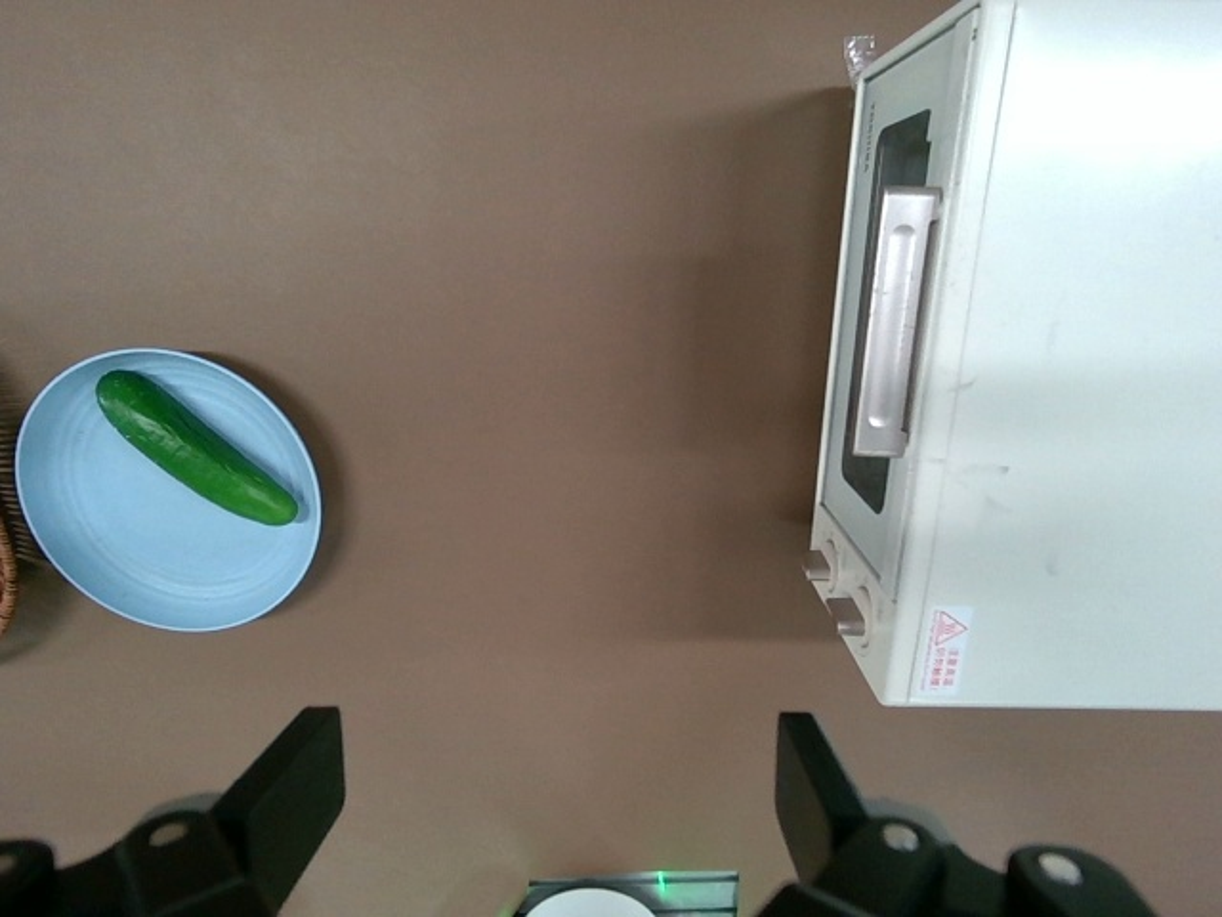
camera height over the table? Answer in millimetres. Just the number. 555
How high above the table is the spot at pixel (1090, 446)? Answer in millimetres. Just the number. 210
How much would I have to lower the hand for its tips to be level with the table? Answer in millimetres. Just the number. 420
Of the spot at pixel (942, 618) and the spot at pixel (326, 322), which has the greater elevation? spot at pixel (942, 618)
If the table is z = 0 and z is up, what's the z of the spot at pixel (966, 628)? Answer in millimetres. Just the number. 208
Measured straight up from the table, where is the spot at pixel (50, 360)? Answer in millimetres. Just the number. 0
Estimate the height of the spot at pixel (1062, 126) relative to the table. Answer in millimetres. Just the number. 211
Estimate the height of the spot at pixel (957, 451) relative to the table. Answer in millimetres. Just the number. 208
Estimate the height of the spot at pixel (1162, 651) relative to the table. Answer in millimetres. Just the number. 209
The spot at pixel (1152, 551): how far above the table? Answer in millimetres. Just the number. 210
